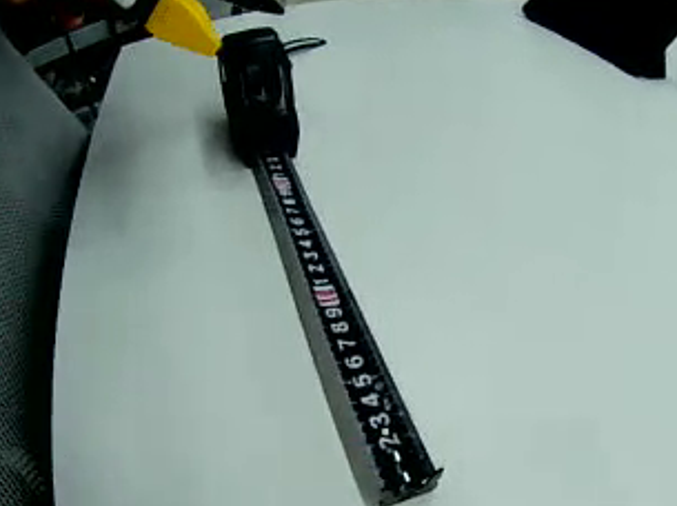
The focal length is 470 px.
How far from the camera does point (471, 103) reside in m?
0.395

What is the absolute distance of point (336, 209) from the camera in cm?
29.2

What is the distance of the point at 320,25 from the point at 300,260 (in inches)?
17.00

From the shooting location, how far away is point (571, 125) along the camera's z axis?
0.375 meters

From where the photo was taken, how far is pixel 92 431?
190 mm

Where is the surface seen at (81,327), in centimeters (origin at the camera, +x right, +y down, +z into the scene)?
(-14.5, 3.7, 23.4)

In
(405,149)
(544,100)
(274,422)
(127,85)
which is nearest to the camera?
(274,422)

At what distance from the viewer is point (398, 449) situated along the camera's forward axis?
0.168m

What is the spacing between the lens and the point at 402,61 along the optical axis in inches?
18.25

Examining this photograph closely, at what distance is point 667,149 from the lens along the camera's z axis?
0.360 metres

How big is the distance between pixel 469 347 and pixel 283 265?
10.9cm

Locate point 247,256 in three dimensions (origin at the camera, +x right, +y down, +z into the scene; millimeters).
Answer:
(-52, 1, 266)

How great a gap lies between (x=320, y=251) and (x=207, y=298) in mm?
66

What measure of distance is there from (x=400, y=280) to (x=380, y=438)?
3.83 inches

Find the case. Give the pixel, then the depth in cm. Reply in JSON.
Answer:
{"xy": [258, 85], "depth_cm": 29.6}

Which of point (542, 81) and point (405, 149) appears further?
point (542, 81)

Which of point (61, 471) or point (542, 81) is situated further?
point (542, 81)

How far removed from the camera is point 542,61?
0.483m
